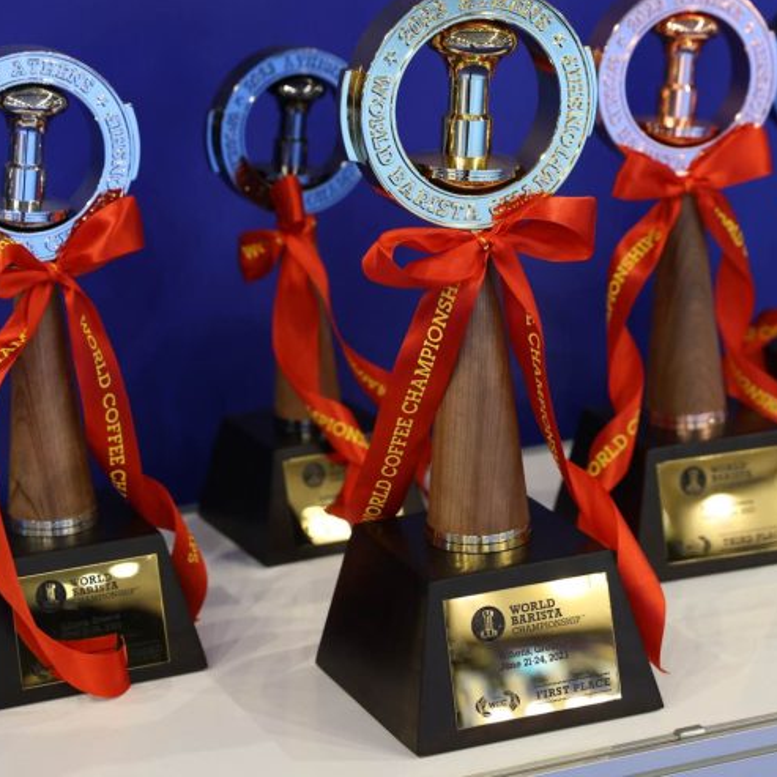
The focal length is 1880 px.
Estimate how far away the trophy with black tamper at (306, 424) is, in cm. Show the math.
Opposite edges: (296, 46), (293, 561)
Real size ~ 38.2 cm
Size in pixels = sqrt((296 - 293)**2 + (561 - 46)**2) = 515 px
Distance from the camera = focal length * real size / size in pixels = 1880 * 38.2 / 515 = 139.4 cm
